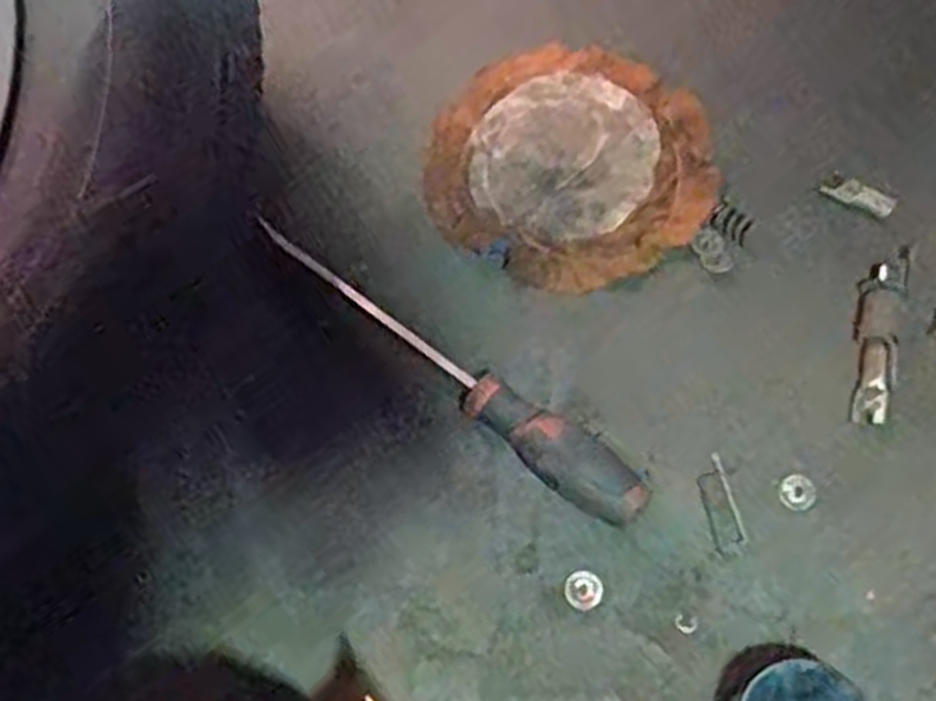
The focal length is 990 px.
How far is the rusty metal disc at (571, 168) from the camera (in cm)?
62.0
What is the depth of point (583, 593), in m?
0.520
